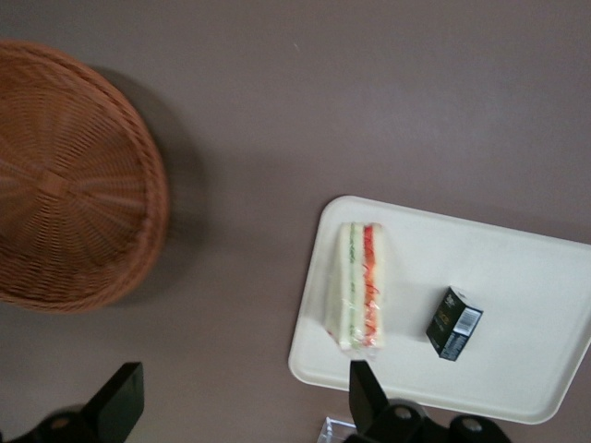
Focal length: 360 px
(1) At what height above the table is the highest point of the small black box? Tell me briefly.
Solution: It reaches 4.9 cm.
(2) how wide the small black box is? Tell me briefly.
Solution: Looks like 4.9 cm.
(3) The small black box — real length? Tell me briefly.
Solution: 7.5 cm end to end.
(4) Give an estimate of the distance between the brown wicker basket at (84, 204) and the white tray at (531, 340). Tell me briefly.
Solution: That's roughly 58.6 cm.
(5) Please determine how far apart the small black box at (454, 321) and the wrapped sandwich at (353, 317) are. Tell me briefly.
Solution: Somewhere around 13.3 cm.
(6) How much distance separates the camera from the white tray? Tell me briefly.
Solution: About 46.4 cm from the camera.
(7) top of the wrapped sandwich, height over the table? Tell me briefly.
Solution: Its top is 10.0 cm up.
